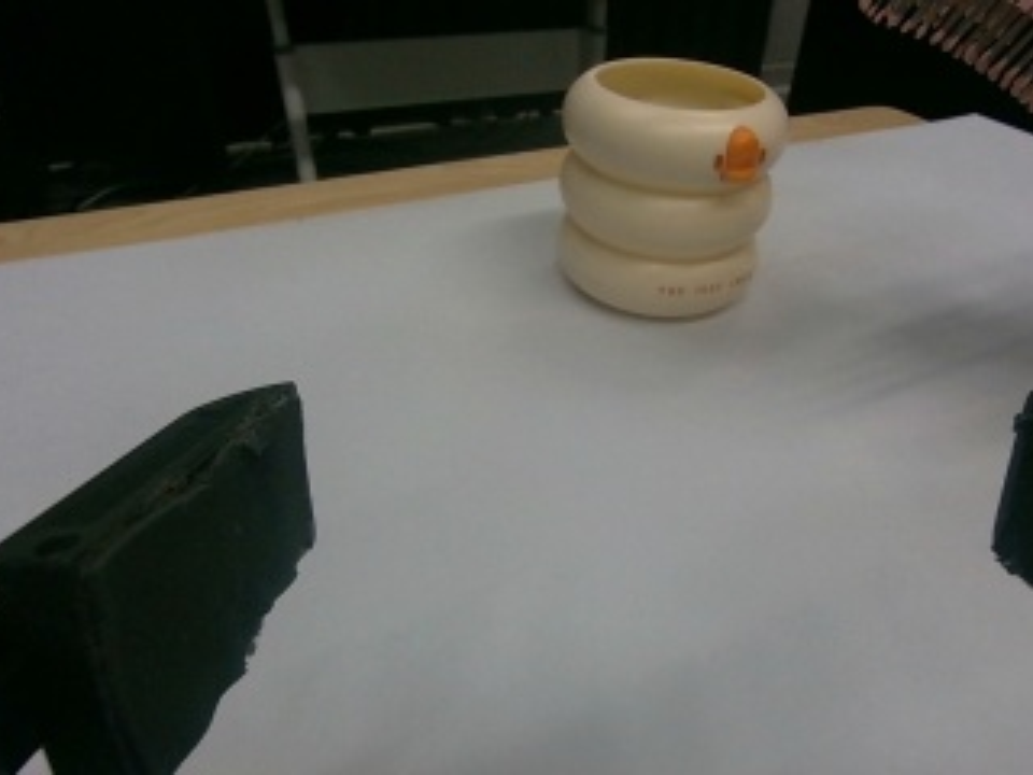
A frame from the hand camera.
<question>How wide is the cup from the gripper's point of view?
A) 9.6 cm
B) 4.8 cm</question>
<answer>A)</answer>
